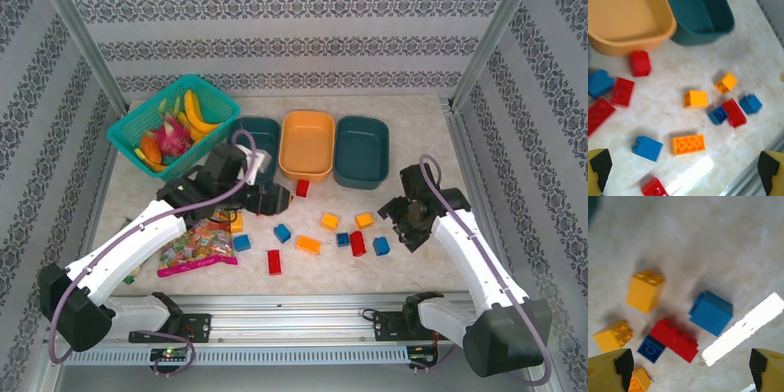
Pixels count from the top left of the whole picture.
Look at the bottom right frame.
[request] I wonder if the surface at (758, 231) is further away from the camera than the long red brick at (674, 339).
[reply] no
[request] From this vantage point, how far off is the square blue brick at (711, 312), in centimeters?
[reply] roughly 17.1 centimeters
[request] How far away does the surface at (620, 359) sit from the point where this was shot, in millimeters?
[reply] roughly 79 millimeters
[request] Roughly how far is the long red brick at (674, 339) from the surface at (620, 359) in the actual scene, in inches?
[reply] roughly 4.8 inches
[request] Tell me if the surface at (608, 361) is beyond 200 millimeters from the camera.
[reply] no
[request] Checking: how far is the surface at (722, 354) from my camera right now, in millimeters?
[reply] roughly 220 millimeters
